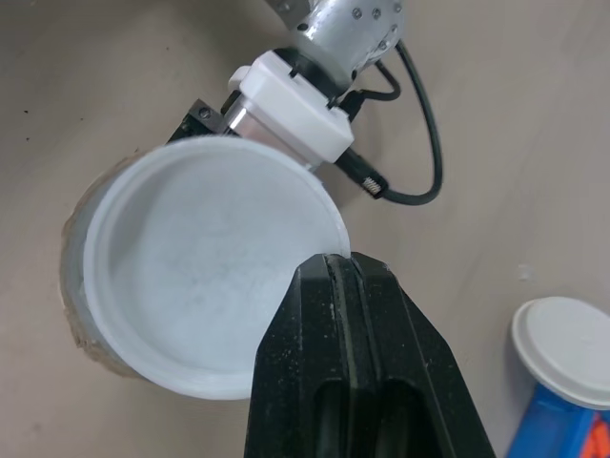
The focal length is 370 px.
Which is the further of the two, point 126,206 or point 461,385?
point 126,206

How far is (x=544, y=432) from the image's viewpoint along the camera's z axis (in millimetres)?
305

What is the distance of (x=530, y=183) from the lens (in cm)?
36.8

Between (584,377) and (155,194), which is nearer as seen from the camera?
(155,194)

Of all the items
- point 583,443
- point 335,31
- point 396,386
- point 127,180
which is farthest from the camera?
point 583,443

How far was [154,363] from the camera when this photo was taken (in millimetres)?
87

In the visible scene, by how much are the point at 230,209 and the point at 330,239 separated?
29 mm

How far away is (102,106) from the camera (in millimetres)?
224

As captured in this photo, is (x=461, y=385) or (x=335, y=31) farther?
(x=335, y=31)

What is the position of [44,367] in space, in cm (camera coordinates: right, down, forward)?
(-14.5, 7.7, 20.4)

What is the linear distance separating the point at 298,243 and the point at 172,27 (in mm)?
212

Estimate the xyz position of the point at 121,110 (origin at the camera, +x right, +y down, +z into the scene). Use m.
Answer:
(-0.114, -0.073, 0.228)

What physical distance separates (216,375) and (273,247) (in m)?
0.036

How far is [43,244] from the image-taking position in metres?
0.208

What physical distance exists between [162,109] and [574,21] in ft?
1.517

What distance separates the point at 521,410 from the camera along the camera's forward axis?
34.1 cm

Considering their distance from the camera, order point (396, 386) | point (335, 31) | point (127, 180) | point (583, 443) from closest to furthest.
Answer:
point (396, 386), point (127, 180), point (335, 31), point (583, 443)

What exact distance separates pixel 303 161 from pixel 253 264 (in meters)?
0.051

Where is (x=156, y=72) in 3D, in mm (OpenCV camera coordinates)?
(-96, -100, 237)

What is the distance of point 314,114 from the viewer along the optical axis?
13.3cm

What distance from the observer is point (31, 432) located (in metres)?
0.200

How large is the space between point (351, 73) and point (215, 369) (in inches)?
6.67

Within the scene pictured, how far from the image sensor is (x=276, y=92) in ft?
0.435
